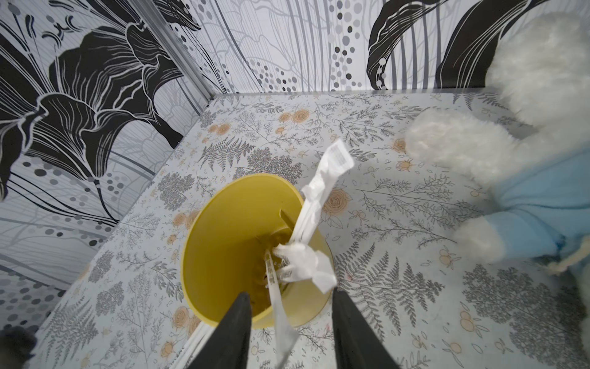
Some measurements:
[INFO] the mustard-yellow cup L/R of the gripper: left
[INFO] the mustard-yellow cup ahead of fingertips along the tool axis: 12.5 centimetres
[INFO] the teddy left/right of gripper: right
